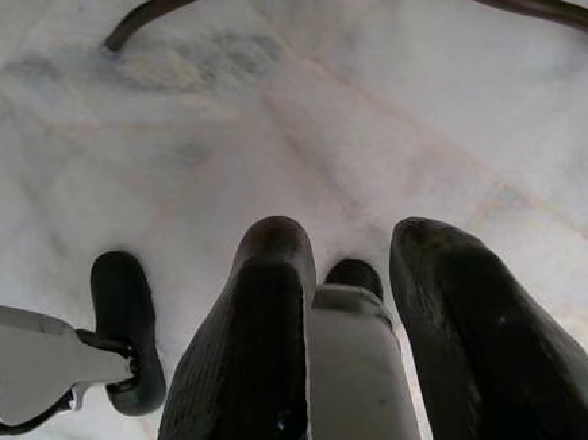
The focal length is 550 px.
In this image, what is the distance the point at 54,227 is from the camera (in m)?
0.718

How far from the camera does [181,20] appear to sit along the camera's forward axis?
2.356 ft

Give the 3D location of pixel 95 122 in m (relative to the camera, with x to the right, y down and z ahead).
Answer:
(-0.266, -0.131, 0.724)

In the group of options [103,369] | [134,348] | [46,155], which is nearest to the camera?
[103,369]

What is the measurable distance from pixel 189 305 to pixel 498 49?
0.490 m

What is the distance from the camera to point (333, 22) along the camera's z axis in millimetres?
685

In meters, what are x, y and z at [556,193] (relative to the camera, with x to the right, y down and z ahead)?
(0.303, -0.030, 0.625)

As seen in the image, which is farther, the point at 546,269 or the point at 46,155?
the point at 46,155

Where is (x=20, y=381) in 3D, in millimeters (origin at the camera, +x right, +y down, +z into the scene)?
(-205, 121, 411)

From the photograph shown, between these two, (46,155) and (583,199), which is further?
(46,155)

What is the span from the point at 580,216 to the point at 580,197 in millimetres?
22

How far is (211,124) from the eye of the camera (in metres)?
0.696

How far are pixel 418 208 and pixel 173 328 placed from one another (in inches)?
13.10

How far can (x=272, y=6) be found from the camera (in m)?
0.699

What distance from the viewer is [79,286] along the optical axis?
0.704 meters

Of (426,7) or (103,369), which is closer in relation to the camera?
(103,369)

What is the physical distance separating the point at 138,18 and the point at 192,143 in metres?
0.163

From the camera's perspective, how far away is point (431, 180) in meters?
0.649

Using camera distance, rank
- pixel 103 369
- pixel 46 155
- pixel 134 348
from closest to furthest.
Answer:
pixel 103 369, pixel 134 348, pixel 46 155

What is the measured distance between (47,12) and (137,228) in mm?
349

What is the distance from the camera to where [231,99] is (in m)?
0.695

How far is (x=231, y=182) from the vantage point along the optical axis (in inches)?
26.94

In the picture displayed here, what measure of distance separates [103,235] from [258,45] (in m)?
0.318
